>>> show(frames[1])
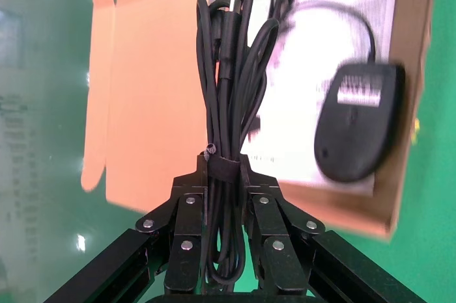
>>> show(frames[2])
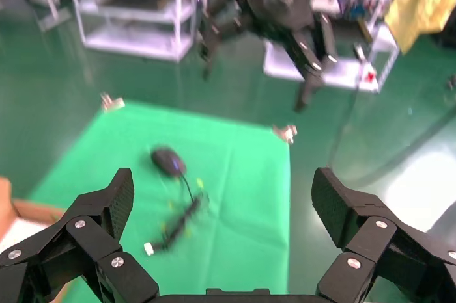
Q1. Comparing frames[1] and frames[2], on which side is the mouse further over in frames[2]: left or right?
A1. left

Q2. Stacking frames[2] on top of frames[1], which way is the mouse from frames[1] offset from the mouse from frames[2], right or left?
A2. right

